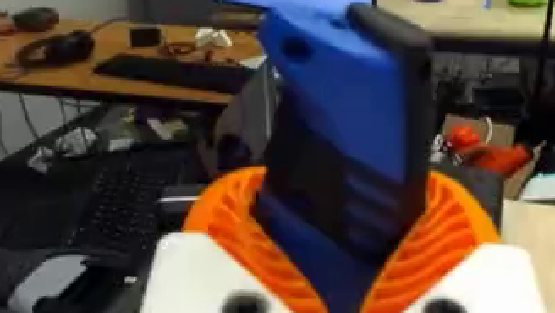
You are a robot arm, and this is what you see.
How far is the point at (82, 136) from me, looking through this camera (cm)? 279.3 centimeters
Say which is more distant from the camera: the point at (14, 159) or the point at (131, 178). the point at (14, 159)
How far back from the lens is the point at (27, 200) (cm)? 89.1 centimeters
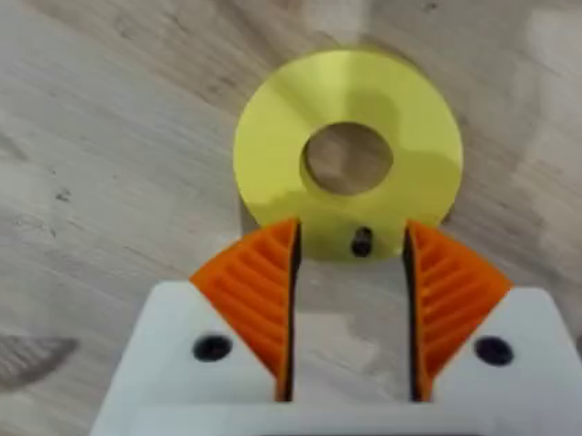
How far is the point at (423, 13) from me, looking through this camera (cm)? 18.0 centimeters
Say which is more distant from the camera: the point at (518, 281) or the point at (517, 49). the point at (518, 281)
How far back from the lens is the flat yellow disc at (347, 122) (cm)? 20.1 centimeters
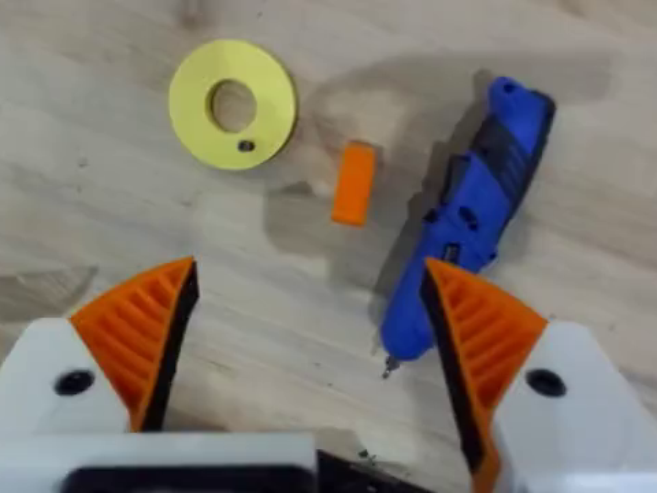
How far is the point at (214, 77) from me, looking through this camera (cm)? 33.5 centimeters
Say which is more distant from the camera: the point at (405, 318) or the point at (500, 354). the point at (405, 318)
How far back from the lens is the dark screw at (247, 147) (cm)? 33.7 centimeters
